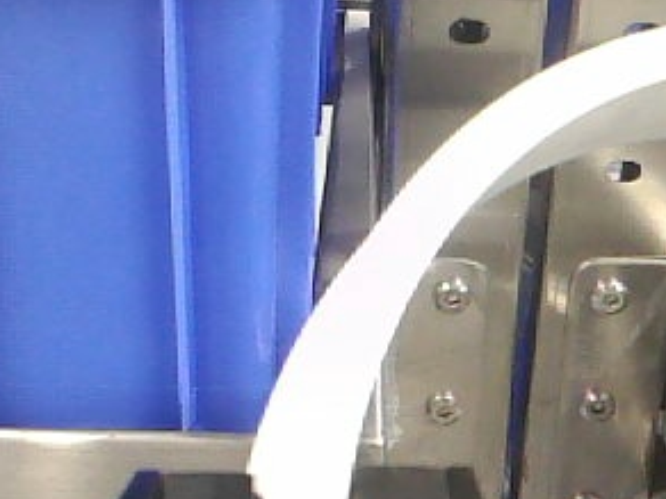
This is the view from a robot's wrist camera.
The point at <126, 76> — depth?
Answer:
Around 29.1 cm.
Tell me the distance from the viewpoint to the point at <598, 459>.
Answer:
Around 44.8 cm.
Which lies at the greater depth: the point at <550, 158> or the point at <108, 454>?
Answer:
The point at <108, 454>.
